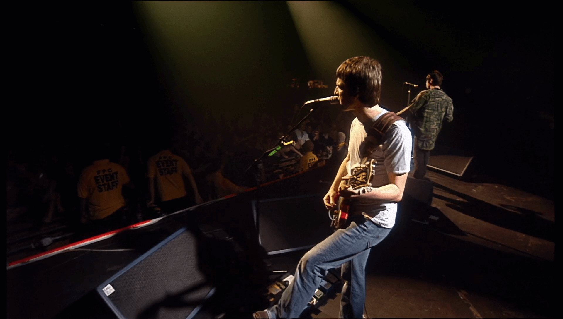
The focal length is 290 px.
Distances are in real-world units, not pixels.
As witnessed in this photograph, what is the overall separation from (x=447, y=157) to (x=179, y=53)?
5803 mm

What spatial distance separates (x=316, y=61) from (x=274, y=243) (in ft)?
7.89

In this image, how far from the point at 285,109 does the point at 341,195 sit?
246 centimetres

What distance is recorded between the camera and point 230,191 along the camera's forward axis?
151 inches

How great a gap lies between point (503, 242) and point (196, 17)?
244 inches

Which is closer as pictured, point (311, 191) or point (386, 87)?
point (386, 87)

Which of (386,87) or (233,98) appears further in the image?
(233,98)

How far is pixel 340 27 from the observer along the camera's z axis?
335 centimetres

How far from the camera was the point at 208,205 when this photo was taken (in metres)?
3.69

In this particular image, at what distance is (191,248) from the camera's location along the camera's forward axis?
2.16 meters

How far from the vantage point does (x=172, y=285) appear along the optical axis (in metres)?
1.97

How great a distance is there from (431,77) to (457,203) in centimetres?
135

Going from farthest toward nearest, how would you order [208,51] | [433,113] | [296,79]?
[208,51]
[296,79]
[433,113]

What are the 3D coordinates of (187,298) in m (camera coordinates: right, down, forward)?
(-0.65, 0.97, 1.99)

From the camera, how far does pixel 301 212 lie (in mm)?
2539

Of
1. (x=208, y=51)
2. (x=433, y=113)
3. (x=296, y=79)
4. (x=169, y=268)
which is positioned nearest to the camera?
(x=169, y=268)

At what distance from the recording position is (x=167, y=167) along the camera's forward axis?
11.8 ft

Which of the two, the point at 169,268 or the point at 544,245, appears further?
the point at 544,245

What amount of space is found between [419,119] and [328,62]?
142 centimetres

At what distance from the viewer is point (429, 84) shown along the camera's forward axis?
2.40 meters

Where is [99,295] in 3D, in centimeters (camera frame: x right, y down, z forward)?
(-102, 76, 161)

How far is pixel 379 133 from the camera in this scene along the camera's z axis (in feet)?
4.98

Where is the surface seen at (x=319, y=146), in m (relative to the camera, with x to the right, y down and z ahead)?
(0.43, -0.15, 3.23)
